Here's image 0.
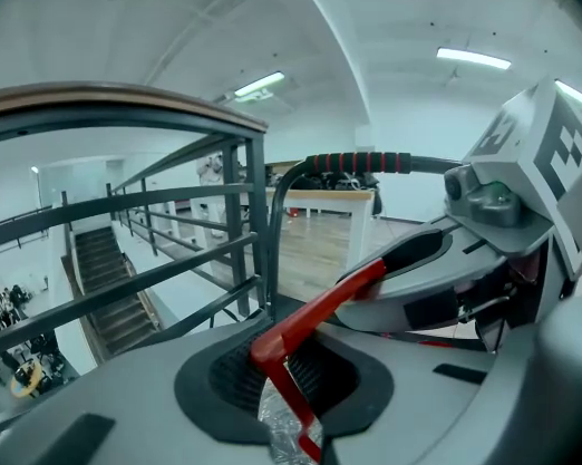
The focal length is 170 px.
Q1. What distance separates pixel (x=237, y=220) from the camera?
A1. 0.7 m

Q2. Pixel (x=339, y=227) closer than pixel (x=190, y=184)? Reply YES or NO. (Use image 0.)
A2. YES

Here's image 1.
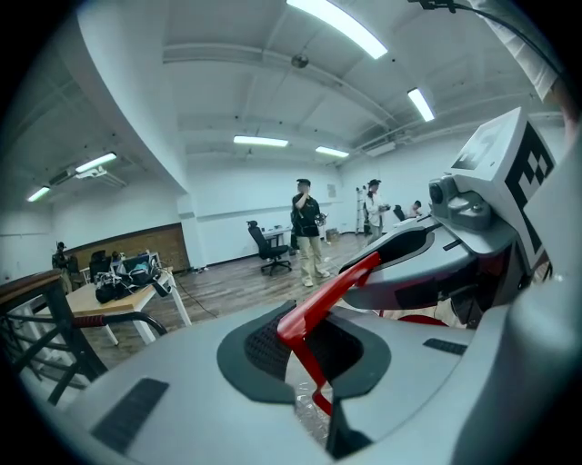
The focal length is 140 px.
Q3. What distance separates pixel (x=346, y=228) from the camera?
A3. 6.2 m

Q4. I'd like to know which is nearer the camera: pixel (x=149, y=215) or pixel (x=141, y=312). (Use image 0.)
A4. Pixel (x=149, y=215)

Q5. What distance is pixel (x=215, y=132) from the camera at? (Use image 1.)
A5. 2.6 m

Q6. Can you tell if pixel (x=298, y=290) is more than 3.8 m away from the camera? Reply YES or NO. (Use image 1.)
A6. NO

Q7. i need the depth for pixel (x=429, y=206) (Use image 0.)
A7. 3.3 m

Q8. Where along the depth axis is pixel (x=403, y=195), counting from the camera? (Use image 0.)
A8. 3.5 m

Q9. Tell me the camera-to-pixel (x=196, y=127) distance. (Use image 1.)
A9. 2.2 m

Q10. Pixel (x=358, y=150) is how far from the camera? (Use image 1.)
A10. 4.0 m

